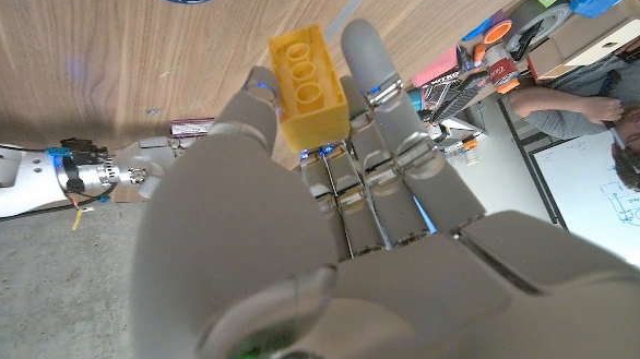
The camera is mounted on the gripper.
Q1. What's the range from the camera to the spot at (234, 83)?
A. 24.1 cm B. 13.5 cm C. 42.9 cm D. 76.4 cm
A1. C

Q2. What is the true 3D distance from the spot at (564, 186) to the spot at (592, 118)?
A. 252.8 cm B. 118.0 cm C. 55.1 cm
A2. C

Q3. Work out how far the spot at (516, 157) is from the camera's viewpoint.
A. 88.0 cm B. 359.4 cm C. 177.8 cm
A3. C

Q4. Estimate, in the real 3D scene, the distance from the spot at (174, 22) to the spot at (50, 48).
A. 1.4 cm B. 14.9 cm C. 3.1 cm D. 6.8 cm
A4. B

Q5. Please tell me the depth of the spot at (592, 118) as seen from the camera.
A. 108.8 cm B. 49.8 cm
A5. A

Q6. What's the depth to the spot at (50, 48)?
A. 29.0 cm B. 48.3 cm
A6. A

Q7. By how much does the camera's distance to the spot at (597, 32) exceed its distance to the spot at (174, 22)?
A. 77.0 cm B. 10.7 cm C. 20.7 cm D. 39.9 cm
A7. D

